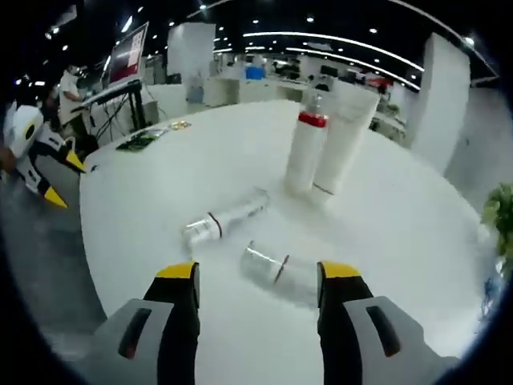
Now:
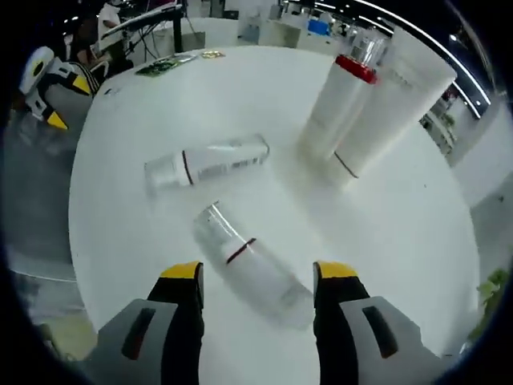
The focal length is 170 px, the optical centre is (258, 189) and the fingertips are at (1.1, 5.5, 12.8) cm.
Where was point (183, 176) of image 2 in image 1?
[215, 232]
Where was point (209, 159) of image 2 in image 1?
[232, 215]
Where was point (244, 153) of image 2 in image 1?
[254, 205]
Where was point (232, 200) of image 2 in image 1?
[257, 240]
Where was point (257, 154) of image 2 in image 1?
[262, 203]
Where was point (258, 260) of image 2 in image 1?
[295, 274]
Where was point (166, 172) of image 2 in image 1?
[200, 231]
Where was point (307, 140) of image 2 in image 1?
[290, 183]
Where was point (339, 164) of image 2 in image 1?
[318, 190]
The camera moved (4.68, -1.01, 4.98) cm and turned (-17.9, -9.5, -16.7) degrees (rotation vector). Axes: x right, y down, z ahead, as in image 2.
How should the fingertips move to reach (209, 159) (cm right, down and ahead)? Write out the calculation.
Same point in image 1: (232, 215)
Lens distortion: small
With the camera's turn undone = (232, 215) rotated by (17.9, 9.5, 16.7) degrees = (262, 158)
Parallax in x = 262 - 209 = 53 px
Pixels from centre = 262 - 258 = 4 px
Depth = (focal length * move right - pixels from centre * move ahead) / parallax = (170 * 4.68 - 4 * 4.98) / 53 = (795.6 - 19.92) / 53 = 775.68 / 53 = 14.6 cm
Right of the camera: about -4.3 cm
Down from the camera: about -2.7 cm
Offset = (right, down, depth) - fingertips = (-4.3, -2.7, 14.6) - (1.1, 5.5, 12.8) = (-5.4, -8.2, 1.8) cm
Between the fingers? no
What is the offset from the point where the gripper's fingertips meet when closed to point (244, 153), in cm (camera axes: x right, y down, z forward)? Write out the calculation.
Same point in image 1: (254, 205)
Lens distortion: small
With the camera's turn undone = (254, 205) rotated by (17.9, 9.5, 16.7) degrees = (286, 154)
Parallax in x = 286 - 244 = 42 px
Pixels from centre = 286 - 258 = 28 px
Depth = (focal length * move right - pixels from centre * move ahead) / parallax = (170 * 4.68 - 28 * 4.98) / 42 = (795.6 - 139.44) / 42 = 656.16 / 42 = 15.6 cm
Right of the camera = (x - centre x) * depth / focal length = (244 - 258) * 15.6 / 170 = -1.3 cm
Down from the camera = (y - centre y) * depth / focal length = (153 - 189) * 15.6 / 170 = -3.3 cm
Offset = (right, down, depth) - fingertips = (-1.3, -3.3, 15.6) - (1.1, 5.5, 12.8) = (-2.4, -8.8, 2.8) cm
Between the fingers? no
